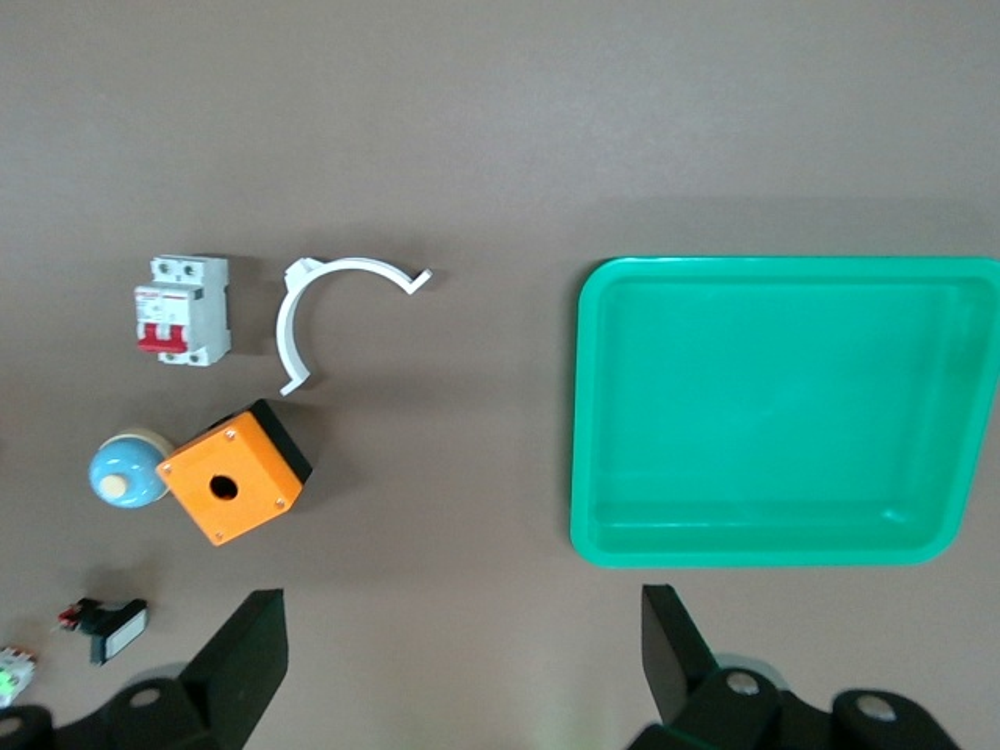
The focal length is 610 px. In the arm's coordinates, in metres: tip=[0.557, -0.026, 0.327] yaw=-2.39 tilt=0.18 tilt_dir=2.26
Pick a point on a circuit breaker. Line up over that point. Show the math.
Circuit breaker: pixel (182, 328)
Going straight down, the gripper lands at: (489, 332)
Gap right in the picture ≈ -0.210 m
Gap up in the picture ≈ 0.020 m
Picture right, in the arm's axes = (cos(yaw), sin(yaw)) = (cos(-2.39), sin(-2.39)) = (-0.731, -0.683)
Picture up, in the arm's axes = (-sin(yaw), cos(yaw)) = (0.683, -0.731)
Move = gap right × picture right + gap up × picture up = -0.210 × (-0.731, -0.683) + 0.020 × (0.683, -0.731) = (0.167, 0.129) m
Goal = tip + move = (0.557, -0.026) + (0.167, 0.129) = (0.724, 0.103) m
Length of the move = √(0.167² + 0.129²) = 0.211 m
Lined up to begin with (within 0.02 m)? 0.211 ≥ 0.02, so no
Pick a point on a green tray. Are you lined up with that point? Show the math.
Green tray: pixel (783, 410)
Going straight down, the gripper lands at: (489, 332)
Gap right in the picture ≈ 0.244 m
Gap up in the picture ≈ -0.069 m
Picture right, in the arm's axes = (cos(yaw), sin(yaw)) = (cos(-2.39), sin(-2.39)) = (-0.731, -0.683)
Picture up, in the arm's axes = (-sin(yaw), cos(yaw)) = (0.683, -0.731)
Move = gap right × picture right + gap up × picture up = 0.244 × (-0.731, -0.683) + (-0.069) × (0.683, -0.731) = (-0.225, -0.116) m
Goal = tip + move = (0.557, -0.026) + (-0.225, -0.116) = (0.332, -0.142) m
Length of the move = √((-0.225)² + (-0.116)²) = 0.253 m
Lined up (within 0.02 m)? 0.253 ≥ 0.02, so no
